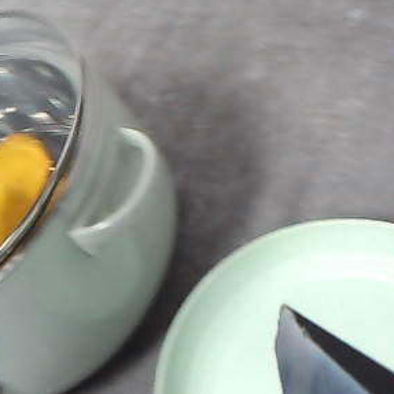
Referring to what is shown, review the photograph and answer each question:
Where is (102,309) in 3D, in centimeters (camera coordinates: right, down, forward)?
(-5.6, 6.6, 36.0)

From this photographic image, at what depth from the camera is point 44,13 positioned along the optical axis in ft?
2.25

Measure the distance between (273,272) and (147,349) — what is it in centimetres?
9.8

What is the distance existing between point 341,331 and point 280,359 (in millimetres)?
246

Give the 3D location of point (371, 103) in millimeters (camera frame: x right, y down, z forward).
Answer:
(121, -65, 448)

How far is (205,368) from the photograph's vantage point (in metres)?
0.38

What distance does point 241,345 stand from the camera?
37.9 centimetres

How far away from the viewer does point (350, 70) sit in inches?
18.60

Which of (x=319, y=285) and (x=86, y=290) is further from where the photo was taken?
(x=319, y=285)

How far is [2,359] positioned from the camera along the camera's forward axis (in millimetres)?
336

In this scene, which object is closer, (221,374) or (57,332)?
(57,332)

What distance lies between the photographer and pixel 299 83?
0.48 meters

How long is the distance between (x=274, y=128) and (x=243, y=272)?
0.13 metres

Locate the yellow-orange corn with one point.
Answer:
[7,198]

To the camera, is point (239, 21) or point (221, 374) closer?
point (221, 374)

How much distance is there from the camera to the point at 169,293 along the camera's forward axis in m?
0.42

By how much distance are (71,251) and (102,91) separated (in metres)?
0.10

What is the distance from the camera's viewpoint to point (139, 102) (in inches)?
21.38
